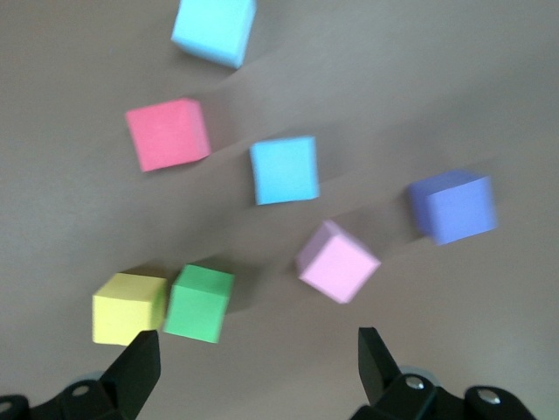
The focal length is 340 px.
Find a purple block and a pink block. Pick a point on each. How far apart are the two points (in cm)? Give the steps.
Purple block: at (452, 206), depth: about 35.7 cm
Pink block: at (337, 262), depth: about 36.6 cm
Gap in the image plane: about 13.5 cm
Depth gap = 36.6 - 35.7 = 0.9 cm
Distance = sqrt(gap in the image plane^2 + depth gap^2) = sqrt(13.5^2 + 0.9^2) = 13.5 cm
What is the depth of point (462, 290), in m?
0.448
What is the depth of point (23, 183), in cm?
39.4
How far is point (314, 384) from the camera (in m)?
0.479
